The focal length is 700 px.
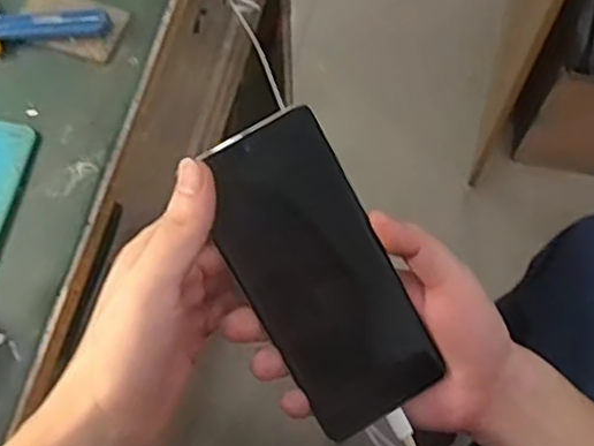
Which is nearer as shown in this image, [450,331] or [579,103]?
[450,331]

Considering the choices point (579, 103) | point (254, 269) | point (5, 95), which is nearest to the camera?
point (254, 269)

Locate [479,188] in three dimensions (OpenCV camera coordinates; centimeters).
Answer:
(31.5, -5.7, 120.4)

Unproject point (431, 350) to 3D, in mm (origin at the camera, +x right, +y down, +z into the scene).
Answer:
(72, 69, 369)

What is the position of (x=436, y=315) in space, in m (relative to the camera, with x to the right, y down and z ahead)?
(0.075, 0.049, 0.367)

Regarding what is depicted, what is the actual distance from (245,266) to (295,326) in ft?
0.131

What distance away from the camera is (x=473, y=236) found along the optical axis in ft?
3.892

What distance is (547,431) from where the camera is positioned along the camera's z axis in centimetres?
37.6

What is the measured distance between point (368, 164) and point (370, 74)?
0.530ft

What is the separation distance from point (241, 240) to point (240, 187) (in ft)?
0.086

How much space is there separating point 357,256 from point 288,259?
3.6cm

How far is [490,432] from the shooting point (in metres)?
0.377

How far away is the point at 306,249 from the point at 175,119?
23.3cm

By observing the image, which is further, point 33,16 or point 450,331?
point 33,16

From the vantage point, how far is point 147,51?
1.347 feet

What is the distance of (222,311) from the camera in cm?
38.3

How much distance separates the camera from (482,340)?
366 mm

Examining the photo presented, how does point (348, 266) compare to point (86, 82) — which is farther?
point (86, 82)

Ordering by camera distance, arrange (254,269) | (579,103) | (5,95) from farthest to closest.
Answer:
(579,103) → (5,95) → (254,269)

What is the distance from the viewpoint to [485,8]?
1294mm

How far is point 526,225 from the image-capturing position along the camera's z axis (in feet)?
3.938

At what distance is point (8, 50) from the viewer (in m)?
0.406

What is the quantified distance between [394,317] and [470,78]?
3.282ft
